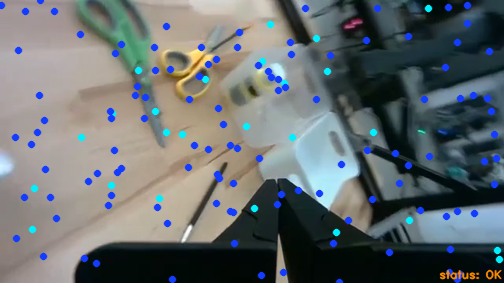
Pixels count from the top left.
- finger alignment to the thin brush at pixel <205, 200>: 0.074m to the left, then 0.123m down
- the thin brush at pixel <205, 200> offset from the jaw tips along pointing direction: 0.184m
